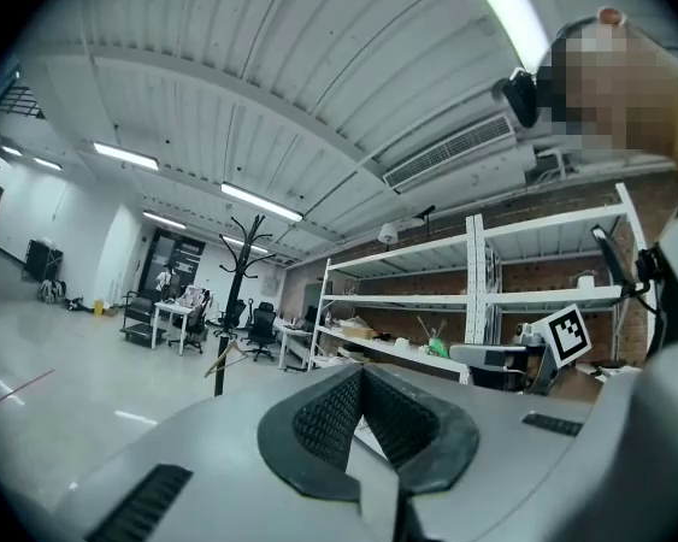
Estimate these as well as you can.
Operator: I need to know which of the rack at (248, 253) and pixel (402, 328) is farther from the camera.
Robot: pixel (402, 328)
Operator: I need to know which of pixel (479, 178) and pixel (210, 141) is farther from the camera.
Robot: pixel (210, 141)
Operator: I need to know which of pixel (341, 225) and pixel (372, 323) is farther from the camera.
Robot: pixel (341, 225)
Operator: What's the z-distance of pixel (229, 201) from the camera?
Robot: approximately 2.81 meters
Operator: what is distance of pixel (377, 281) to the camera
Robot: approximately 2.60 meters
